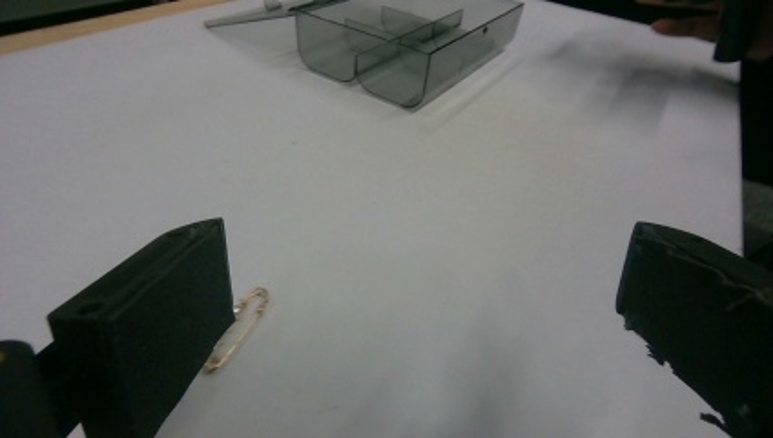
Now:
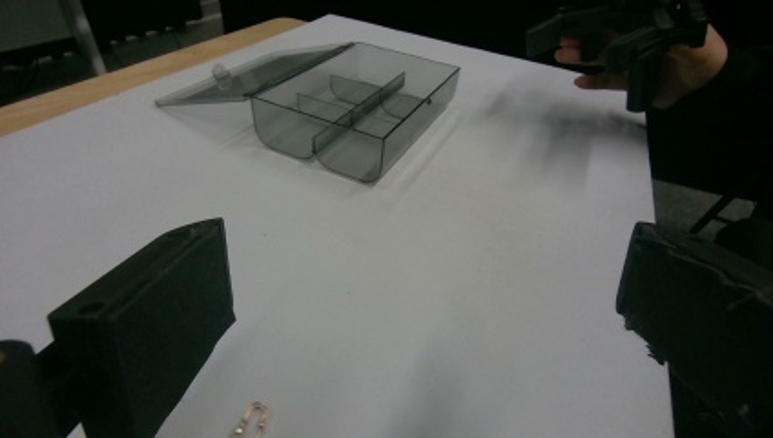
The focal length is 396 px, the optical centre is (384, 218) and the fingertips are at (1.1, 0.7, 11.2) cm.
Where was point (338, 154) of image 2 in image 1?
[381, 80]
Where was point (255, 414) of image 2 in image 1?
[254, 299]
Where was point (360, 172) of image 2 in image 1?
[402, 98]
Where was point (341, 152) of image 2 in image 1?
[385, 79]
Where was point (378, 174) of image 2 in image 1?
[420, 98]
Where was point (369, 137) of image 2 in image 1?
[414, 52]
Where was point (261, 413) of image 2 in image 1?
[262, 299]
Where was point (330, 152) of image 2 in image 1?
[374, 78]
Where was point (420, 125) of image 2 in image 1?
[472, 62]
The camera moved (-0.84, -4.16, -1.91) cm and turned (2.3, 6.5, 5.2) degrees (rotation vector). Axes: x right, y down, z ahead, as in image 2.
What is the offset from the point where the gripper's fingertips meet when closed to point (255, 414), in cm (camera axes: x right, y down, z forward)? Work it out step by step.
Match in image 1: (254, 299)
Lens distortion: small
With the camera's turn undone = (254, 299) rotated by (-2.3, -6.5, -5.2) degrees = (210, 334)
Shift in y = 334 - 414 = -80 px
Pixels from centre = 334 - 218 = 116 px
Depth = (focal length * move down - pixels from centre * move ahead) / shift = (396 * (-4.16) - 116 * (-1.91)) / (-80) = (-1647.36 - (-221.56)) / (-80) = -1425.8 / (-80) = 17.8 cm
Right of the camera = (x - centre x) * depth / focal length = (255 - 384) * 17.8 / 396 = -5.8 cm
Down from the camera = (y - centre y) * depth / focal length = (414 - 218) * 17.8 / 396 = 8.8 cm
From the fingertips = (right, down, depth) - fingertips = (-5.8, 8.8, 17.8) - (1.1, 0.7, 11.2) = (-6.9, 8.1, 6.6) cm
Between the fingers? no
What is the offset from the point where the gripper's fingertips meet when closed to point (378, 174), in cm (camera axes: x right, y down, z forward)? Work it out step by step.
Match in image 1: (420, 98)
Lens distortion: small
With the camera's turn undone = (420, 98) rotated by (-2.3, -6.5, -5.2) degrees = (365, 115)
Shift in y = 115 - 174 = -59 px
Pixels from centre = 115 - 218 = -103 px
Depth = (focal length * move down - pixels from centre * move ahead) / shift = (396 * (-4.16) - (-103) * (-1.91)) / (-59) = (-1647.36 - 196.73) / (-59) = -1844.09 / (-59) = 31.3 cm
Right of the camera = (x - centre x) * depth / focal length = (378 - 384) * 31.3 / 396 = -0.5 cm
Down from the camera = (y - centre y) * depth / focal length = (174 - 218) * 31.3 / 396 = -3.5 cm
From the fingertips = (right, down, depth) - fingertips = (-0.5, -3.5, 31.3) - (1.1, 0.7, 11.2) = (-1.6, -4.2, 20.1) cm
Between the fingers? no
